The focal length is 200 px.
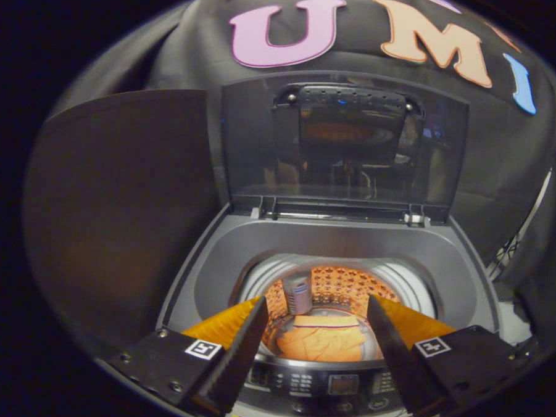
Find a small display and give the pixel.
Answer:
(342, 381)

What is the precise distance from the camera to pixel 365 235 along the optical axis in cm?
26.0

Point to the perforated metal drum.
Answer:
[348,285]

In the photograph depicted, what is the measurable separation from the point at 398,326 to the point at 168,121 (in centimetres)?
29.3

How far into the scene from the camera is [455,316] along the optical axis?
0.412 ft

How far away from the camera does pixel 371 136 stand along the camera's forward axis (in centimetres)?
21.6

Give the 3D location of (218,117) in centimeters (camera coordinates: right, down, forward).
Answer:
(-9.1, -14.6, 25.2)

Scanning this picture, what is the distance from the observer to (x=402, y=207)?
0.254m

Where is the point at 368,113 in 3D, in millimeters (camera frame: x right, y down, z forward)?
(101, -134, 201)

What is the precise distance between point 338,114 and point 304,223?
0.560ft

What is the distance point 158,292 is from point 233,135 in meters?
0.249

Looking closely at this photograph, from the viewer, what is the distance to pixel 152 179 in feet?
0.618

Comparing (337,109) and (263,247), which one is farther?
(263,247)

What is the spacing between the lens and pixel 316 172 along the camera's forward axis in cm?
26.5

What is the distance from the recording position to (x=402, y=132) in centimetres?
20.2

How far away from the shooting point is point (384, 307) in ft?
0.338

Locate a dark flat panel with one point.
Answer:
[120,206]

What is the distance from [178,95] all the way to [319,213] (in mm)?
272

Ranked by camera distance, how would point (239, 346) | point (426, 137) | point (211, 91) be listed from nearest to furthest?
1. point (239, 346)
2. point (426, 137)
3. point (211, 91)

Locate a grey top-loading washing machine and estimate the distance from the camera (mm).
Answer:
[213,256], 259 mm

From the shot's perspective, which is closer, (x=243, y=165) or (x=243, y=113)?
(x=243, y=113)
